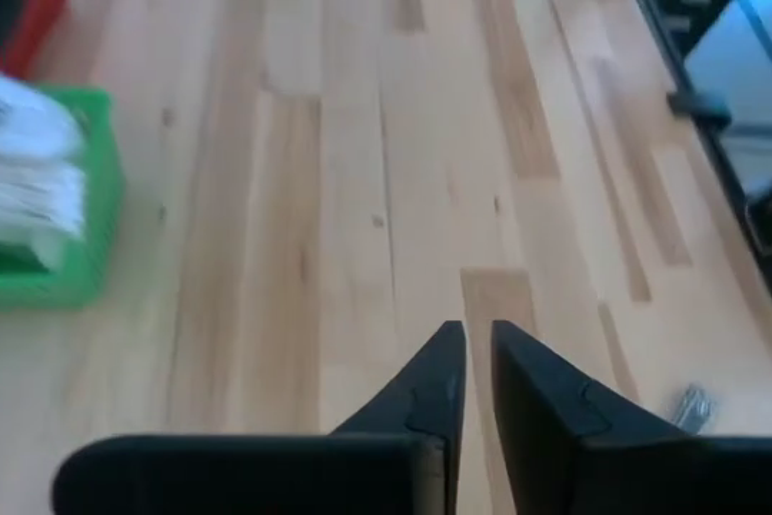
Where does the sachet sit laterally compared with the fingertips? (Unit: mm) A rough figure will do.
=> Right 141 millimeters.
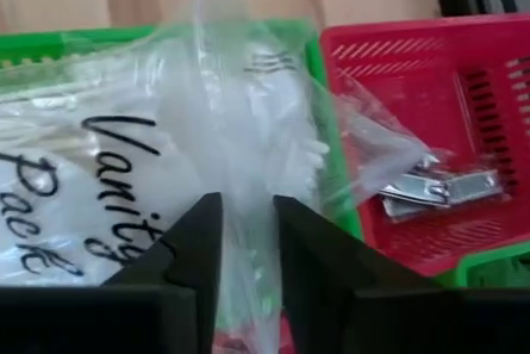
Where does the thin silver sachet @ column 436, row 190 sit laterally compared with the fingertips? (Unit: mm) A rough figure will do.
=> Right 118 millimeters.
